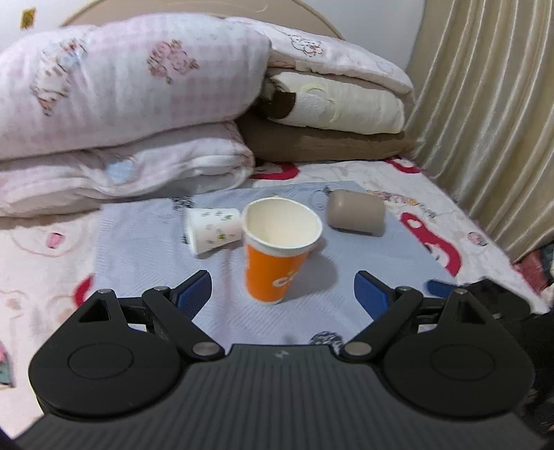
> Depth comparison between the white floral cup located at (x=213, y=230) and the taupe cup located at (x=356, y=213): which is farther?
taupe cup
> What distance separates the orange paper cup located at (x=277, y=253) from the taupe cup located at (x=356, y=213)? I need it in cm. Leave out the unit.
25.4
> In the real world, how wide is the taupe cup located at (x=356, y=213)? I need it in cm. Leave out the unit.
7.9
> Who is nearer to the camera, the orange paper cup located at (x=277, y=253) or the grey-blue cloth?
orange paper cup
